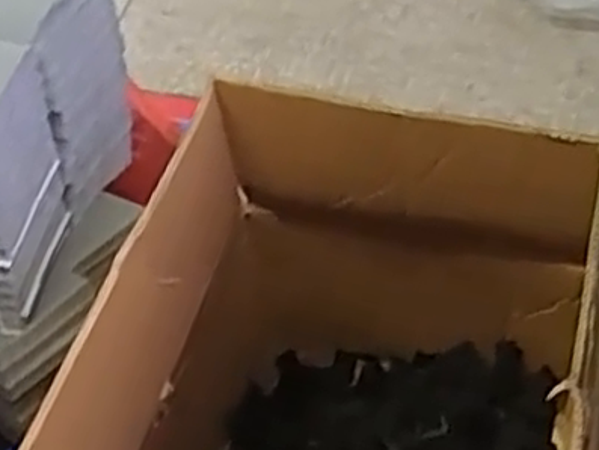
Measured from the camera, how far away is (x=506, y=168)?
0.815 m

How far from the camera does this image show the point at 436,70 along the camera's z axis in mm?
1592

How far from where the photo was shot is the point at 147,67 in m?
1.624

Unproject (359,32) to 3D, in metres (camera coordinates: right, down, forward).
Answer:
(0.101, -0.322, 1.648)

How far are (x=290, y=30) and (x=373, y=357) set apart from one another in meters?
0.742

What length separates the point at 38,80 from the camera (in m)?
0.841

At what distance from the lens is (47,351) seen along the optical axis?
89.8 centimetres

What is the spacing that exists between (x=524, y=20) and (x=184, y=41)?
56.5 centimetres

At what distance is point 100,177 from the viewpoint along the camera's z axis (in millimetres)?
977

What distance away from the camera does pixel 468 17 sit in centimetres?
160.8

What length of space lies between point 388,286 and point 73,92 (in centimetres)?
36.4

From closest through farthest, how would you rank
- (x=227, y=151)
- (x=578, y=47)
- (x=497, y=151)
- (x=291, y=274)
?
1. (x=497, y=151)
2. (x=227, y=151)
3. (x=291, y=274)
4. (x=578, y=47)

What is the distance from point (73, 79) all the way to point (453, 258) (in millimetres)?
386

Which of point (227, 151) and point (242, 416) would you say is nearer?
point (227, 151)

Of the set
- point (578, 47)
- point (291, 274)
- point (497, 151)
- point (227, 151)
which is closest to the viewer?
point (497, 151)

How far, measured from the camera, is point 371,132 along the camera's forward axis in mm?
822

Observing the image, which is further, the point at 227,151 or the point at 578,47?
the point at 578,47

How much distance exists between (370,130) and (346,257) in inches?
8.19

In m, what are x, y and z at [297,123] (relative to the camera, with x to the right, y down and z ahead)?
(-0.001, -0.087, 0.844)

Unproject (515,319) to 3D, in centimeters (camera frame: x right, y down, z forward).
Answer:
(22.0, 9.6, 99.7)

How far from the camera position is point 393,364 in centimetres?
111.6

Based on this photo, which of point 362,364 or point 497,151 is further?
point 362,364

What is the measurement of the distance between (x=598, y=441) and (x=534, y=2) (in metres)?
1.018
